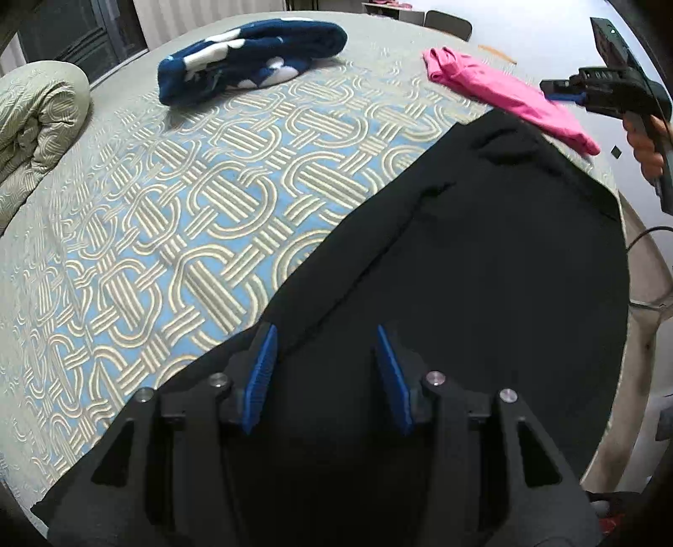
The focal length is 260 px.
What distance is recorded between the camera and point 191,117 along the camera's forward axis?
0.909ft

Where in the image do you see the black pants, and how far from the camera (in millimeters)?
(484, 261), 159 millimeters

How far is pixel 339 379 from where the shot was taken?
130 mm

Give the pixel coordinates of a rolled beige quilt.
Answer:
[38, 126]

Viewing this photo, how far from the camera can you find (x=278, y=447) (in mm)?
110

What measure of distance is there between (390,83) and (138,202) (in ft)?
1.18

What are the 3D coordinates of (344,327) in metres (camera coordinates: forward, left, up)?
(0.144, -0.010, -0.034)

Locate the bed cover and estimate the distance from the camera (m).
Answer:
(189, 211), 0.203 m

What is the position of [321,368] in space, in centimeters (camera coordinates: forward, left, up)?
(13.3, 0.3, -5.4)

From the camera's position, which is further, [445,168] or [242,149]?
[242,149]

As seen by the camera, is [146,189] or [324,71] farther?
[324,71]

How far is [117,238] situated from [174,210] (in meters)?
0.07

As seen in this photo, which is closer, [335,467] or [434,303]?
[335,467]

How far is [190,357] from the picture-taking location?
0.15 metres

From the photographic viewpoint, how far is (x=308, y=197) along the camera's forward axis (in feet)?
0.66

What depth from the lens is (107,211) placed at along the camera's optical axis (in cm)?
21.5

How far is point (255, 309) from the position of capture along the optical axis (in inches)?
6.45

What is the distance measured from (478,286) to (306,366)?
12.0 cm

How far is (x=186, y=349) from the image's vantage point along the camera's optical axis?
0.501ft

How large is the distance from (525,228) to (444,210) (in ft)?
0.26
